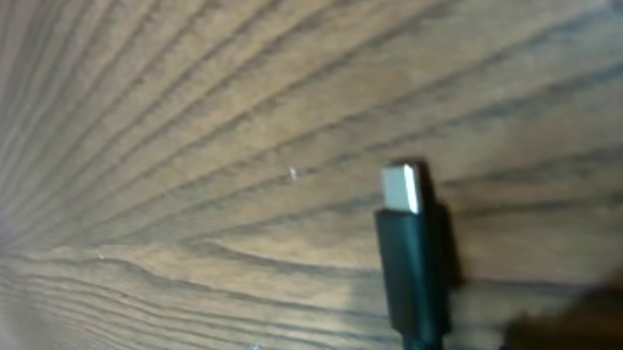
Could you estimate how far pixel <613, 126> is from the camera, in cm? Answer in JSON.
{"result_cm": 6.4}
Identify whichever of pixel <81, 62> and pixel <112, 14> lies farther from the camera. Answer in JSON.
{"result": "pixel <81, 62>"}
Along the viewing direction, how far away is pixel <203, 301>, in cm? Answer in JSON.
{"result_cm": 16.9}
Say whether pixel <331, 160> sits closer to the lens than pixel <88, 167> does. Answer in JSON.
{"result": true}
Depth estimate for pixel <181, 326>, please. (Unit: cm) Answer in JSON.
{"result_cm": 19.0}
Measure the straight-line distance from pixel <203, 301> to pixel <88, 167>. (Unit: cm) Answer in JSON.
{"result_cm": 6.1}
